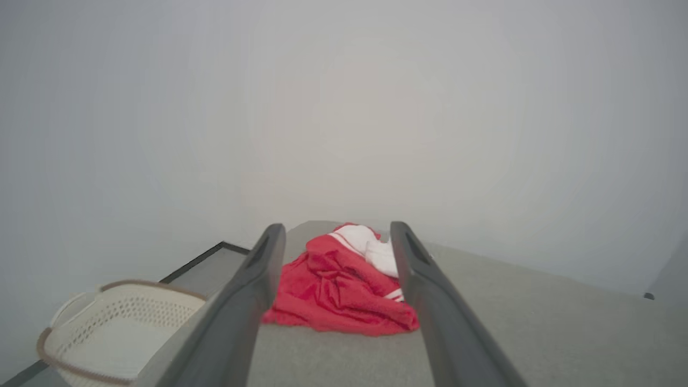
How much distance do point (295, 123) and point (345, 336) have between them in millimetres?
524

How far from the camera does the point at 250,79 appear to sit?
0.684m

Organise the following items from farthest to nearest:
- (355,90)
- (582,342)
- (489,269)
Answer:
(355,90), (489,269), (582,342)

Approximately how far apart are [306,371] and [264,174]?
57.5 centimetres

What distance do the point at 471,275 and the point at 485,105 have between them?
361mm

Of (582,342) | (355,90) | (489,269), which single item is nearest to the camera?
(582,342)

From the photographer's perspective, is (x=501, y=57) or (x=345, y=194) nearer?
(x=501, y=57)

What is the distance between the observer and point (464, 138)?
1.961ft

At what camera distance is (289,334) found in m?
0.333

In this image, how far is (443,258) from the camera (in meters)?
0.469

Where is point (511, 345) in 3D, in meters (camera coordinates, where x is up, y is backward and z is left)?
(-0.194, -0.312, -0.206)

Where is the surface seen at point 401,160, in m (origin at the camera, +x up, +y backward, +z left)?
(0.063, -0.653, -0.146)

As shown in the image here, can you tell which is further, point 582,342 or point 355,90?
point 355,90

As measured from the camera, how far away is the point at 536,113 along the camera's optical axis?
54.3 cm

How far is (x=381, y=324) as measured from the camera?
318mm

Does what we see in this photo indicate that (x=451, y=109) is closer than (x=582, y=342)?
No

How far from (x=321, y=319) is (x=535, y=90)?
0.591m

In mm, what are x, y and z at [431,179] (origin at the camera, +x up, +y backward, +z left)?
(16, -650, -218)

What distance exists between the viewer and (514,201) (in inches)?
24.18

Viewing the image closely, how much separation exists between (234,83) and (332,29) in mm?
298

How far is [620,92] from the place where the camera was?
1.606ft

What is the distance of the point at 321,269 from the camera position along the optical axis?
36.8cm

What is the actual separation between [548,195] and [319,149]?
55.5cm
